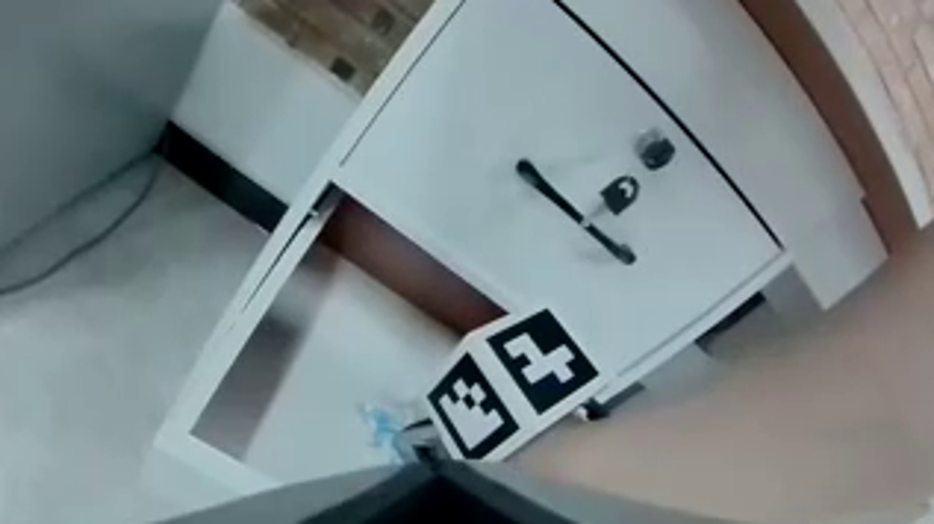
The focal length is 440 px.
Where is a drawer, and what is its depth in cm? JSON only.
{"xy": [511, 83], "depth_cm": 27.0}
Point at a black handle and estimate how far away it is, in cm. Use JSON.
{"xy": [525, 166], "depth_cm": 28.8}
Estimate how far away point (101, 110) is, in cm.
55.2
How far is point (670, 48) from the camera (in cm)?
24.4
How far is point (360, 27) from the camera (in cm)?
75.9
